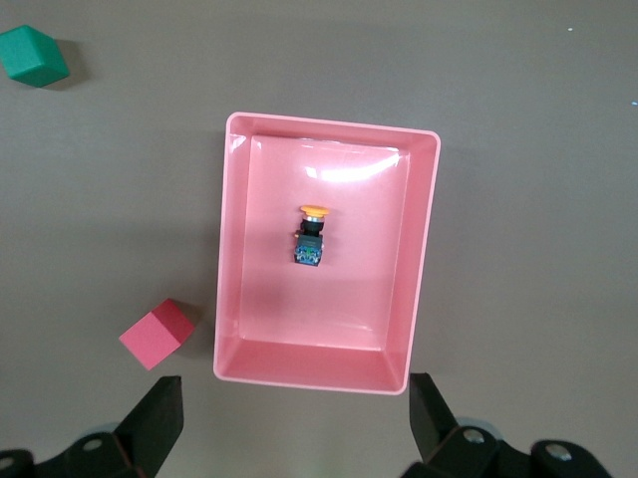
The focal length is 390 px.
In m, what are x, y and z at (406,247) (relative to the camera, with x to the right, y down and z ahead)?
(0.113, 0.009, 0.513)

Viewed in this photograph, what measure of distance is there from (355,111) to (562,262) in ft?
1.21

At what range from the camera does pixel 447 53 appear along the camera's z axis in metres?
0.50

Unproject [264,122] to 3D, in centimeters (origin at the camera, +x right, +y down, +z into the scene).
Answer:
(-6.7, -14.0, 45.9)

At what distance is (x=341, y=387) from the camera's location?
478 mm

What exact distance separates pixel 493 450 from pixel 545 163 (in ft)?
1.74

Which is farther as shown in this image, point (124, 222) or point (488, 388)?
point (488, 388)

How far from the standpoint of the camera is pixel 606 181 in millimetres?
533

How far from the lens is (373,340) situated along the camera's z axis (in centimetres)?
57.4

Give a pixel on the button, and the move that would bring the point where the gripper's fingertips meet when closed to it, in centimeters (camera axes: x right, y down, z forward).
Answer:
(311,233), offset (-0.2, -6.9, 35.6)

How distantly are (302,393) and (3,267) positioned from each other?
476mm

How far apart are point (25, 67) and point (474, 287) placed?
0.65 meters

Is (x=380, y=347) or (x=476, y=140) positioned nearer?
(x=476, y=140)

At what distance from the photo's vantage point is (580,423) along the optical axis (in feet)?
1.96

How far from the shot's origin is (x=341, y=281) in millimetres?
559

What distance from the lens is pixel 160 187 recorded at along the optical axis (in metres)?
0.54

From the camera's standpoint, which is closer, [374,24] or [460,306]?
[374,24]

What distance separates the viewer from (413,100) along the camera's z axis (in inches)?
20.29
